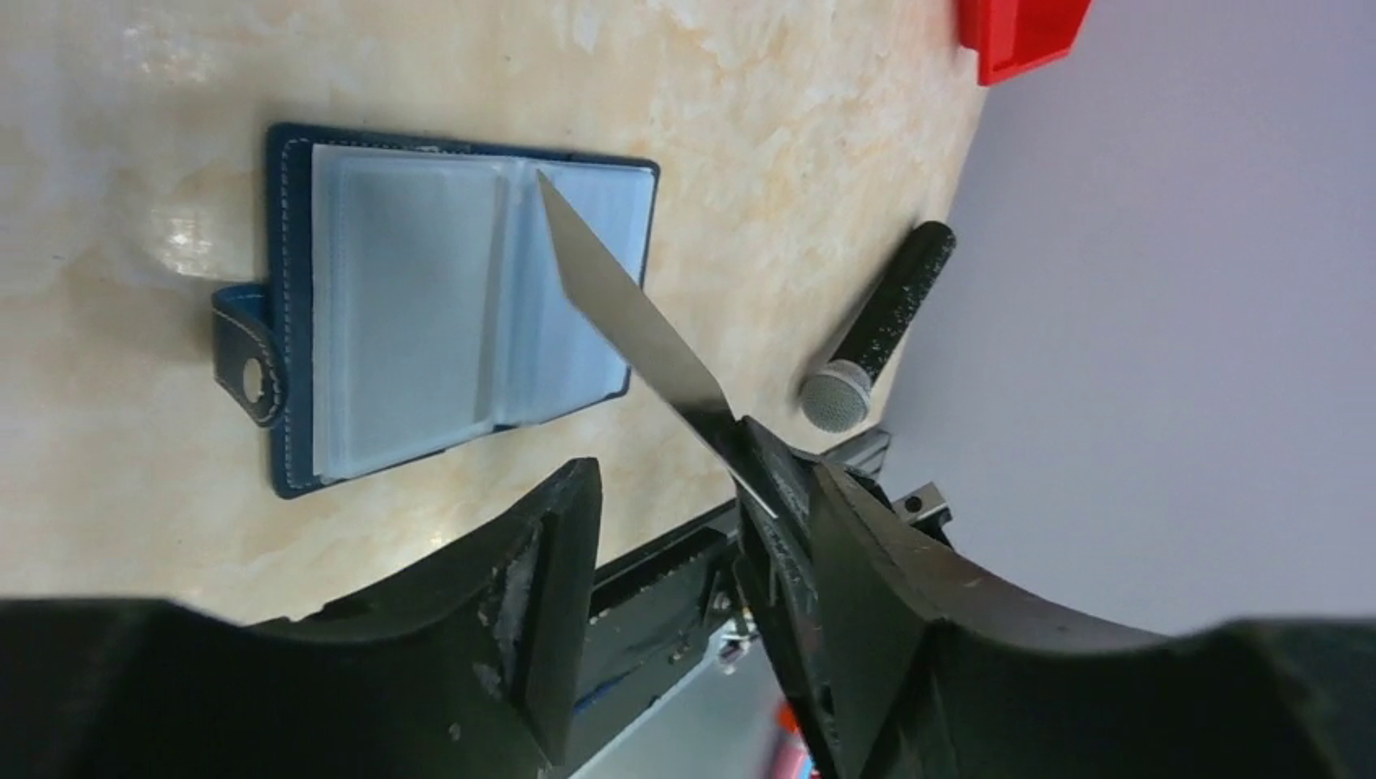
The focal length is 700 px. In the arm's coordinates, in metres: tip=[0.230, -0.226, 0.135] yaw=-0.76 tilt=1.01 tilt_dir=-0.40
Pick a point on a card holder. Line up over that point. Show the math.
Card holder: at (408, 344)
Spot straight below the gripper: (374, 338)
Offset right in the picture ≈ 0.010 m
Offset up in the picture ≈ -0.007 m
Picture right, in the arm's axes = (cos(yaw), sin(yaw)) = (cos(-0.76), sin(-0.76)) = (0.725, -0.689)
Picture up, in the arm's axes = (-sin(yaw), cos(yaw)) = (0.689, 0.725)
Move = offset right × picture right + offset up × picture up = 0.010 × (0.725, -0.689) + (-0.007) × (0.689, 0.725) = (0.002, -0.012) m
New position = tip + move = (0.230, -0.226) + (0.002, -0.012) = (0.232, -0.238) m
Distance to move = √(0.002² + (-0.012)²) = 0.012 m
Lined up to begin with (within 0.02 m)? 0.012 < 0.02, so yes
